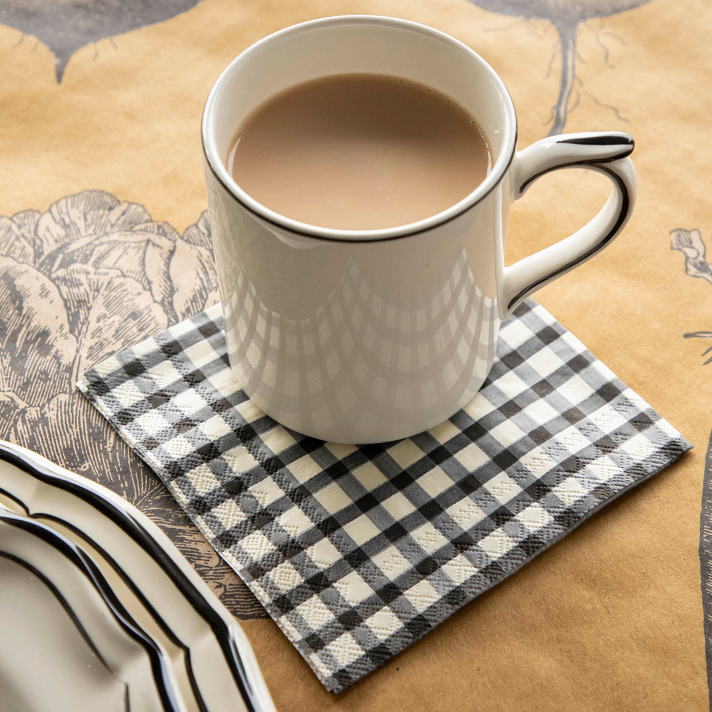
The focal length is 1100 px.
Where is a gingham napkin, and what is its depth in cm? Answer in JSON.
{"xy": [385, 496], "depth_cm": 31.5}
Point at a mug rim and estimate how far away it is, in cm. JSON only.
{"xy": [374, 233], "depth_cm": 24.9}
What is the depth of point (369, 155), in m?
0.29
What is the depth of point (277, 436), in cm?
32.5
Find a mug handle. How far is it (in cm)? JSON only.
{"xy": [591, 232], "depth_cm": 29.5}
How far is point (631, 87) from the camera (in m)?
0.41
